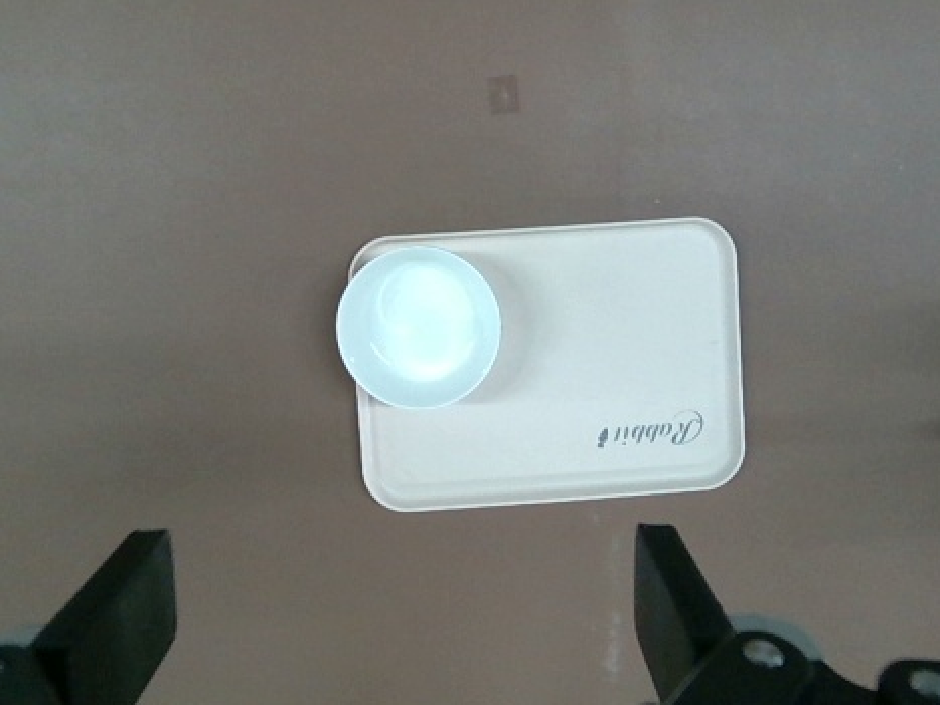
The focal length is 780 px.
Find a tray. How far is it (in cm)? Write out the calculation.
Position in the image: (608, 397)
Endpoints: (540, 229), (557, 500)
Span in pixels = √((557 − 540)² + (500 − 229)²) = 272 px
True span ≈ 21.8 cm
Depth = focal length × true span ÷ span in pixels = 780 × 21.8 ÷ 272 = 62.5 cm
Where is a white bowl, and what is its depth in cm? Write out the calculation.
Position in the image: (417, 323)
Endpoints: (337, 327), (500, 327)
Span in pixels = 500 − 337 = 163 px
True span ≈ 12.0 cm
Depth = focal length × true span ÷ span in pixels = 780 × 12.0 ÷ 163 = 57.4 cm
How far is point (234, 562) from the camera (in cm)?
62.5
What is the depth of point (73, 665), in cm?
11.3
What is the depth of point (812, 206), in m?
0.622
